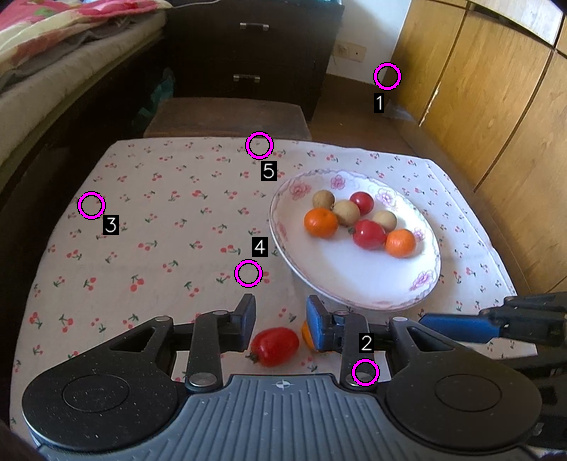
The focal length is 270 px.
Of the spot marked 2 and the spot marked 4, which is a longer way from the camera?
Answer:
spot marked 4
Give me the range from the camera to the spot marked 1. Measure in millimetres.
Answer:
1115
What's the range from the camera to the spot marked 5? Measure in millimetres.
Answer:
365
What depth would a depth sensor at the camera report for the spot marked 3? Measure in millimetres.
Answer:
240
